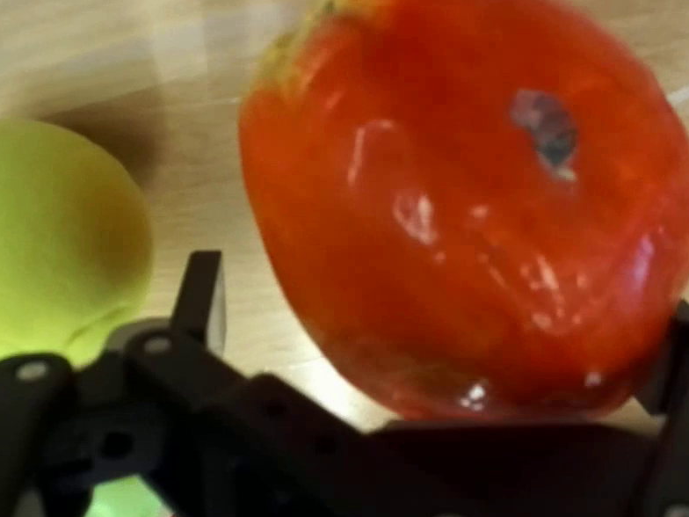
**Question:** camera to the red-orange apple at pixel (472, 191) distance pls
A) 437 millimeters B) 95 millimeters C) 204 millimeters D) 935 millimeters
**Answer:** B

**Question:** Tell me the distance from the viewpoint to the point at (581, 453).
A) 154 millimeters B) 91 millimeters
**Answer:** B

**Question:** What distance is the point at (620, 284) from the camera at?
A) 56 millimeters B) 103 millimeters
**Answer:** B

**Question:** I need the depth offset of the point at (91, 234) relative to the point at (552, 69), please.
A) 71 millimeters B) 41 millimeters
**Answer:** B

